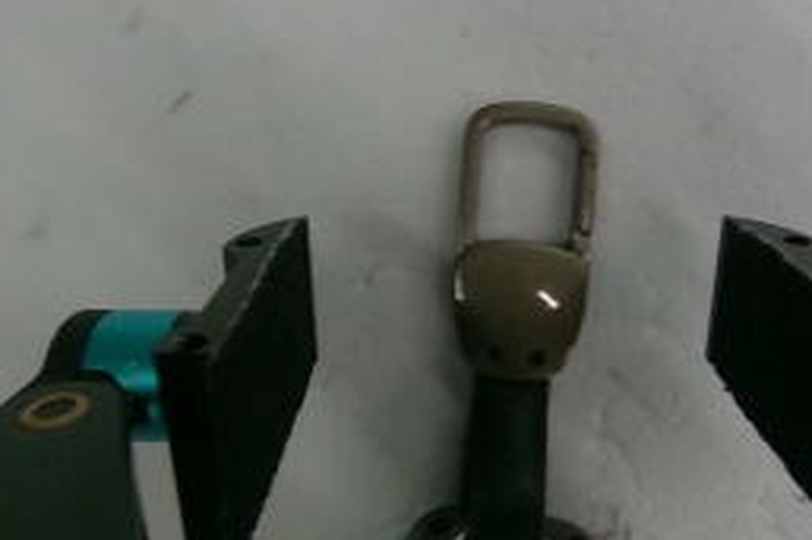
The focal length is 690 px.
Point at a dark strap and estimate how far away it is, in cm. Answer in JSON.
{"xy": [510, 405], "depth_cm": 10.5}
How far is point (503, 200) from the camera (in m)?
0.111
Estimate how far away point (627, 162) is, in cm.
11.2
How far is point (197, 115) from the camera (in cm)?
11.2
